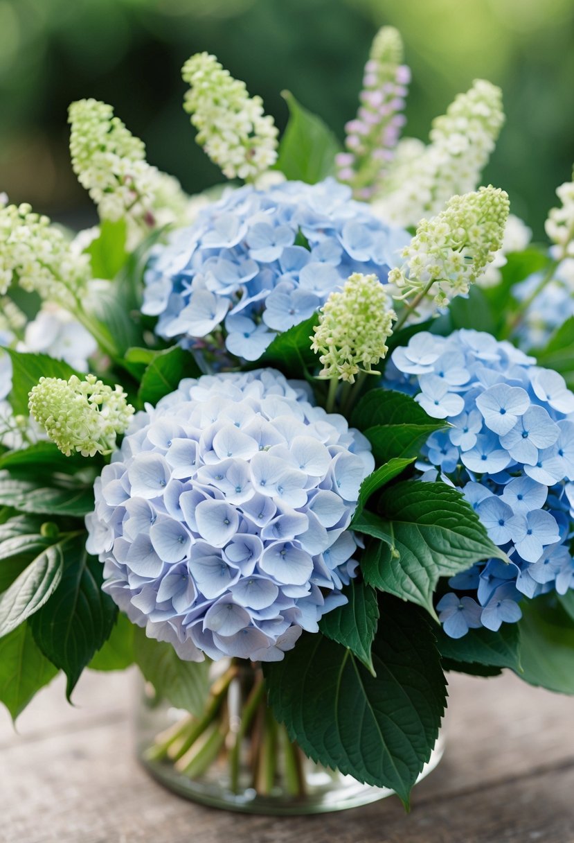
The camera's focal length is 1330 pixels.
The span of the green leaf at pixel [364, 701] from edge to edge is 8.5 centimetres.
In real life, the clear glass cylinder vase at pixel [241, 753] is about 17.1 centimetres long.
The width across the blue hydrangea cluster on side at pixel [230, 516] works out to 13.2 centimetres.
